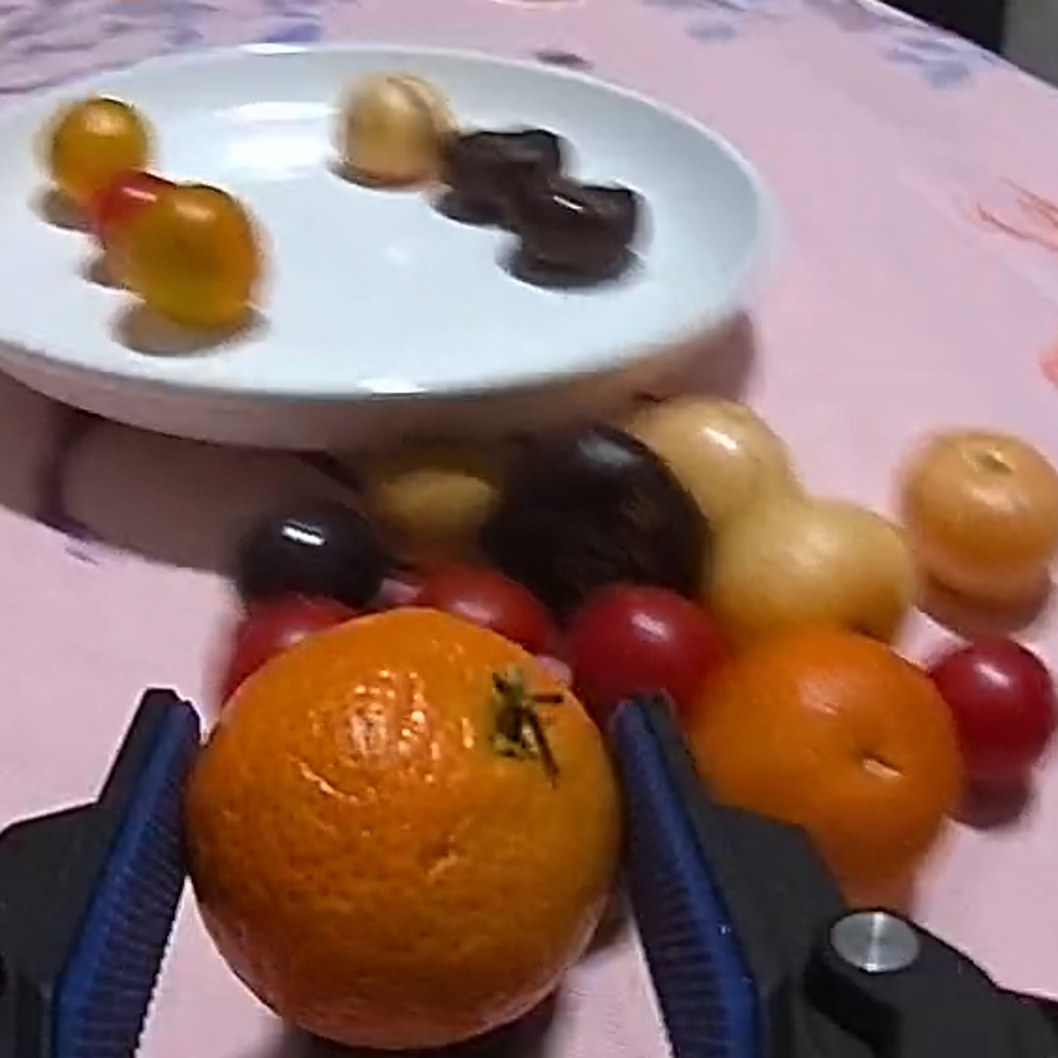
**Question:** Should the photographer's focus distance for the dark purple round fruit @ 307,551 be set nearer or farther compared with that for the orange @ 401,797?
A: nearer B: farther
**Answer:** B

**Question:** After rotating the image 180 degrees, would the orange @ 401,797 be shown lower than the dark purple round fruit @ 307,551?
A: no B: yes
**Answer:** A

